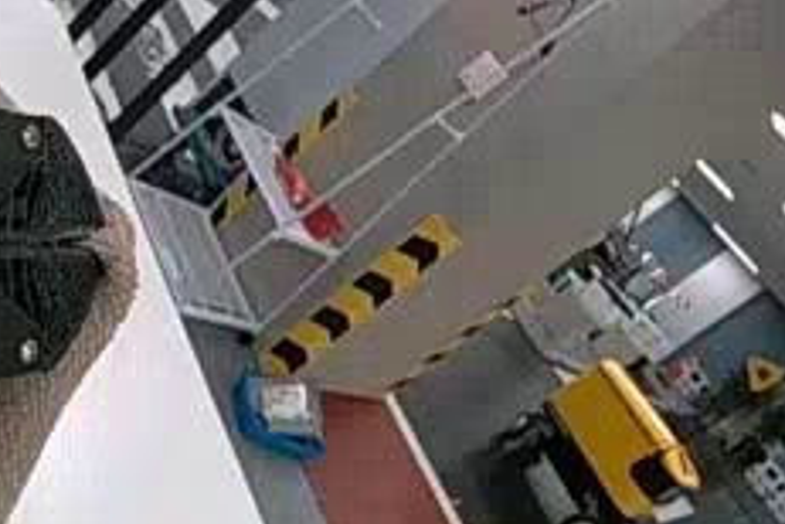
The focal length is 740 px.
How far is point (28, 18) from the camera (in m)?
0.94
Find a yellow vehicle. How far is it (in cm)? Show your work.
Location: (603, 454)
Edge pixels: (557, 391), (640, 519)
Apparent size = √((640 - 557)² + (519 - 391)²) = 153 px
Real size ≈ 73.5 cm
Depth = focal length · real size / apparent size = 740 · 73.5 / 153 = 355.5 cm
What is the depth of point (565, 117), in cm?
211.4
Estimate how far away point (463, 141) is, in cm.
225.8
